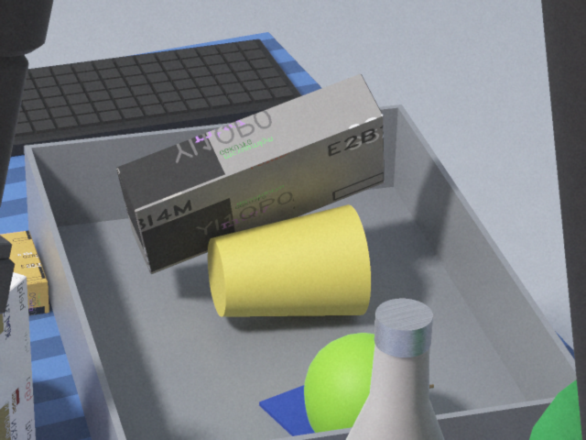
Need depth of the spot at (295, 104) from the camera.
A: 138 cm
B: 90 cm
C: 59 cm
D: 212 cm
A
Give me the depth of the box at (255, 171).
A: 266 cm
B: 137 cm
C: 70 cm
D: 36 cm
B
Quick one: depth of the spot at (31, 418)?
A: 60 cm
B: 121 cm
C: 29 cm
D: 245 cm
B
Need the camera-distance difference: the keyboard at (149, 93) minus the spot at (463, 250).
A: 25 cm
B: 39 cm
A
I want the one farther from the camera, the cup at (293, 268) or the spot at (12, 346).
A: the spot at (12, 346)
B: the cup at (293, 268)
B
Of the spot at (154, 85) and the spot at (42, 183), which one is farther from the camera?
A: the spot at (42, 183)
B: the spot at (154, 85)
B
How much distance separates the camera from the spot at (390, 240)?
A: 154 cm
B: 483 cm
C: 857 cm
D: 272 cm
A
